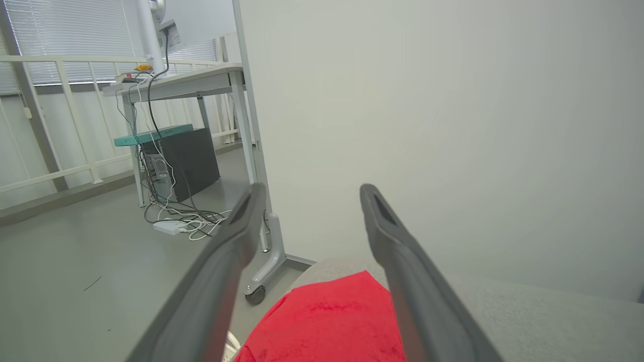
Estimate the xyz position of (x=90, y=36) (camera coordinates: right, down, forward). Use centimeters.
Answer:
(-203.1, -121.5, 205.8)

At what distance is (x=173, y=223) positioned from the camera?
1.423 metres

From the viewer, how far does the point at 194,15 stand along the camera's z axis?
3.463 ft

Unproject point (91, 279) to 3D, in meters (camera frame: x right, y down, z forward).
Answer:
(-1.022, 0.470, 1.051)

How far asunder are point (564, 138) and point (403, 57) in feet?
1.171

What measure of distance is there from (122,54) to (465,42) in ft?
9.698

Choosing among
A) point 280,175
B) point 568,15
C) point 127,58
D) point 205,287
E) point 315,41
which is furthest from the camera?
point 127,58

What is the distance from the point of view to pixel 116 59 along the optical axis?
2.231 metres

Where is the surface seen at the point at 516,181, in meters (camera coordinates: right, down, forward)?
(0.418, 0.016, 0.523)

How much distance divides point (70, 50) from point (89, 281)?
209.5 cm

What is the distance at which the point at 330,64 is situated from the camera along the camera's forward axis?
630mm

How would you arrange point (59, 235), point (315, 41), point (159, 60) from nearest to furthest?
point (315, 41), point (159, 60), point (59, 235)

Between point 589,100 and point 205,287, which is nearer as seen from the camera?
point 205,287

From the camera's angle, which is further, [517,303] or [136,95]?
[136,95]

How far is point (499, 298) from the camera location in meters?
0.319

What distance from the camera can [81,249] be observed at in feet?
4.362

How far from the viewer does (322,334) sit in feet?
0.827

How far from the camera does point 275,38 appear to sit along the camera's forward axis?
673 mm

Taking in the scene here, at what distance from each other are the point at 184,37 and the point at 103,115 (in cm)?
183.1

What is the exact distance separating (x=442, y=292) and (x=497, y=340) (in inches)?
11.69

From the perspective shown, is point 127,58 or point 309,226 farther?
point 127,58

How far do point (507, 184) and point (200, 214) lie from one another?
1536 mm

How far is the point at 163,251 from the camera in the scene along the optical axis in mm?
1203
